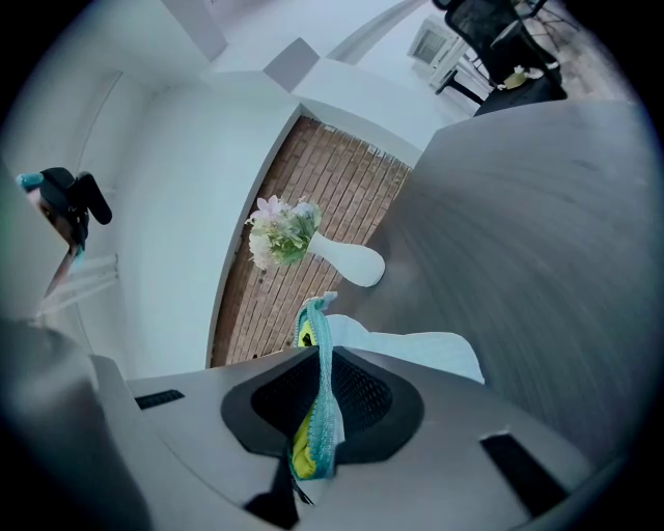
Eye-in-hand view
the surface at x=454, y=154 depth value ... 25 centimetres
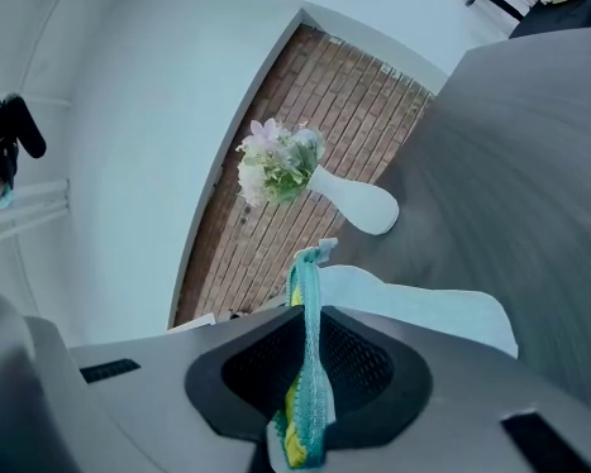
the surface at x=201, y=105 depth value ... 76 centimetres
